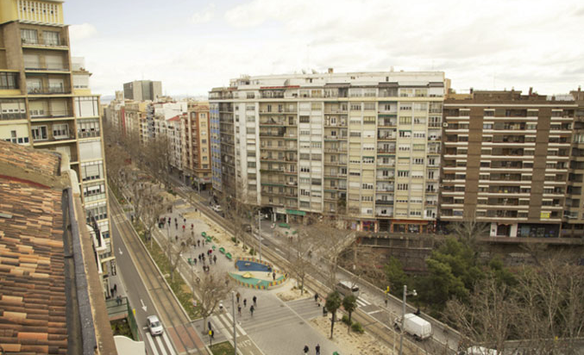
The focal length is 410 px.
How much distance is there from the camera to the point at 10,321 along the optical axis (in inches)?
226

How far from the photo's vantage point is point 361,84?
6032 centimetres

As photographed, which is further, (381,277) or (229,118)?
(229,118)

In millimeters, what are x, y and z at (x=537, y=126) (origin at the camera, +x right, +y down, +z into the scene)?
(35306, -7372, 58474)

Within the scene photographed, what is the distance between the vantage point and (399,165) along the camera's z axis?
59.4 metres

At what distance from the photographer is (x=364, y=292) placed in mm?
43822

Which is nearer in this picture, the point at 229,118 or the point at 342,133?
the point at 342,133

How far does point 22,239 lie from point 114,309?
23.7 m

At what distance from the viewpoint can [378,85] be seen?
58872 mm

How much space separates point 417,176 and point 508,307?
120 ft

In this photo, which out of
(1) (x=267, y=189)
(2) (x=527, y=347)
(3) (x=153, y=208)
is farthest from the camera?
(1) (x=267, y=189)

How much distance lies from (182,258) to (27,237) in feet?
145

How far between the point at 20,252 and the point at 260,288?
37141 mm

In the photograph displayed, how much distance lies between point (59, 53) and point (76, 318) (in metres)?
35.6

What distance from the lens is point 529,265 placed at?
50.1 metres

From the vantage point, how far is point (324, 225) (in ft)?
162

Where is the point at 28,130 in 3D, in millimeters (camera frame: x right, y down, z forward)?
(-21308, -3796, 33004)

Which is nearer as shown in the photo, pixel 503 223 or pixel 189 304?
pixel 189 304

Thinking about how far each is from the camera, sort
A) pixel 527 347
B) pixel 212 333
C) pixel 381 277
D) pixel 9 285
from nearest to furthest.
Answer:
1. pixel 9 285
2. pixel 527 347
3. pixel 212 333
4. pixel 381 277

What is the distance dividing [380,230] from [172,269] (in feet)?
106

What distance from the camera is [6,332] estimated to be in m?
5.46

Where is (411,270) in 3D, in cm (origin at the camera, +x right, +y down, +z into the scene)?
(1654, 1291, 5607)

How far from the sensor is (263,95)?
66491 mm
